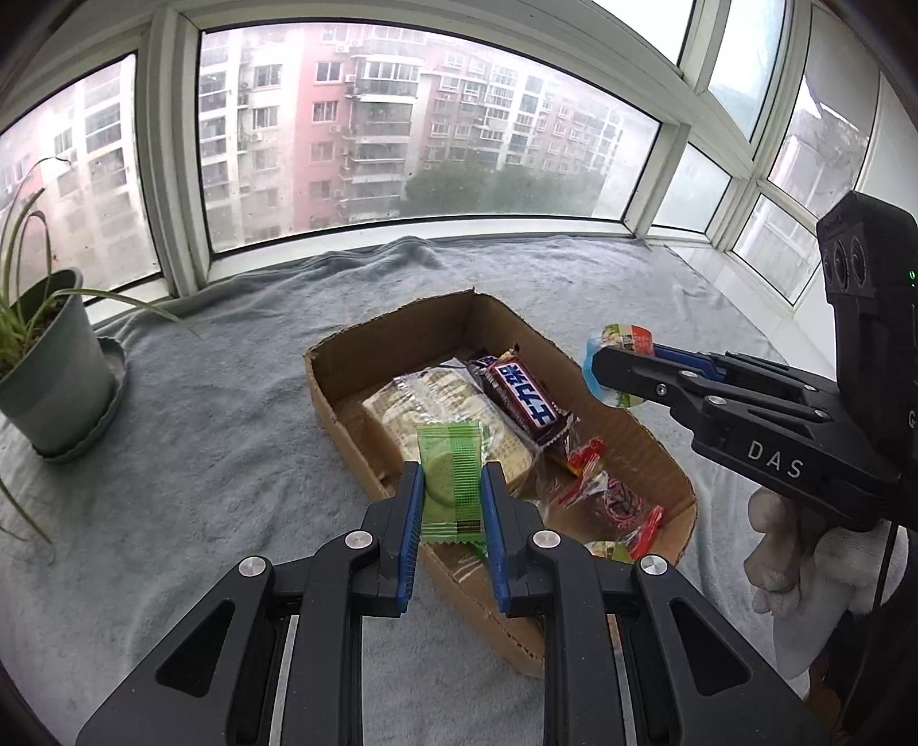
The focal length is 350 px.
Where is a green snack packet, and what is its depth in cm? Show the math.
Pixel: (451, 446)
Opposite edges: (449, 422), (452, 542)
Span in pixels = √((452 - 449)² + (542 - 422)²) = 120 px
True span ≈ 4.5 cm
Depth = focal length · true span / span in pixels = 350 · 4.5 / 120 = 13.1 cm
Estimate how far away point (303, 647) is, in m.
0.044
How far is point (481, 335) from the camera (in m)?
0.320
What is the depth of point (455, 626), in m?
0.178
